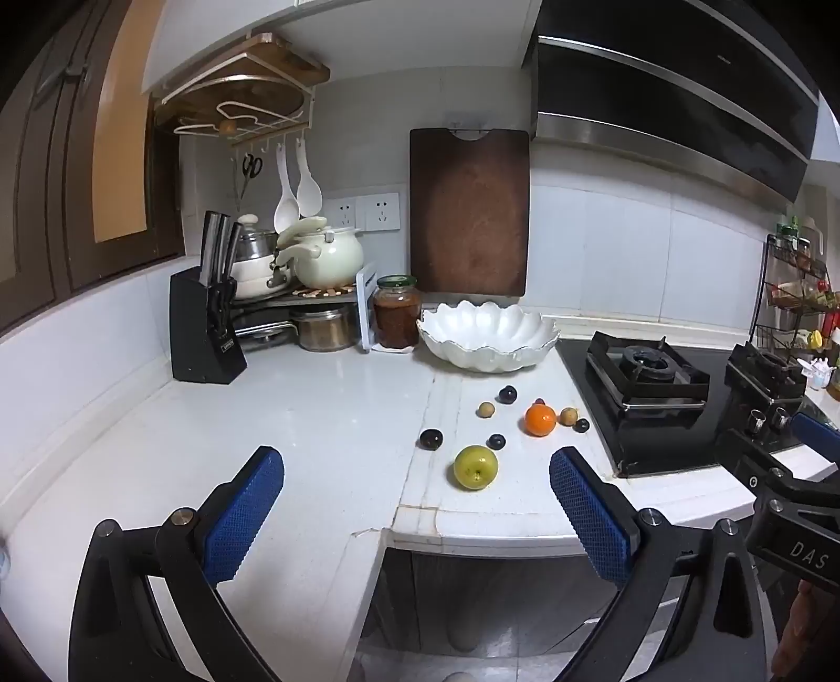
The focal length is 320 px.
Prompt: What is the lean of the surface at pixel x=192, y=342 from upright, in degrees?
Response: 1

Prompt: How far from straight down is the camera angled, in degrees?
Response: 68

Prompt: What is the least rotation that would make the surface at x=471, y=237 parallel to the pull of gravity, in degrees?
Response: 1

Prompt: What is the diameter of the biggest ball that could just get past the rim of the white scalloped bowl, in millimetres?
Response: 267

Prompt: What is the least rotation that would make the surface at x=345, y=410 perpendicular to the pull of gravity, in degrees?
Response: 0

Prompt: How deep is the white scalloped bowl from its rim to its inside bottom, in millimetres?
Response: 62

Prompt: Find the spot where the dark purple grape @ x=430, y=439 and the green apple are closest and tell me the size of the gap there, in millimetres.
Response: 58

